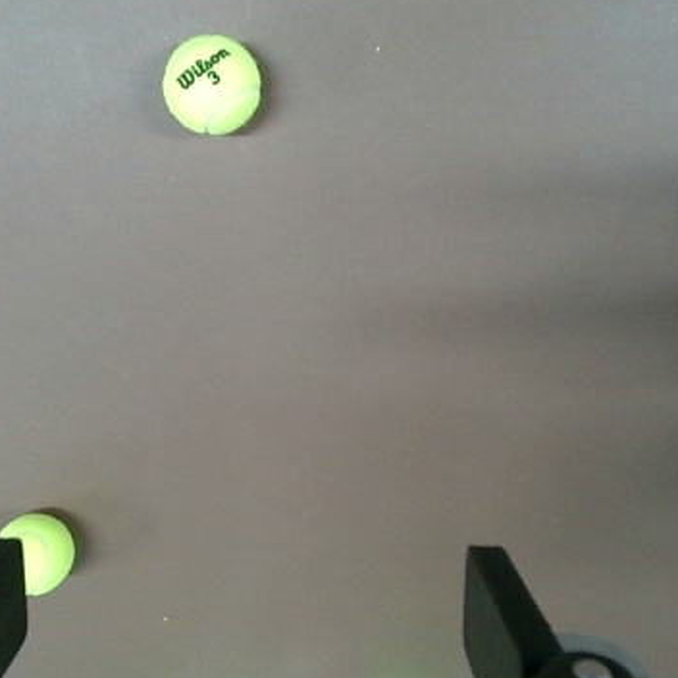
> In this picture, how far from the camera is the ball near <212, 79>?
20.1 in, roughly.
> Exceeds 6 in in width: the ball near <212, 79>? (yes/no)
no
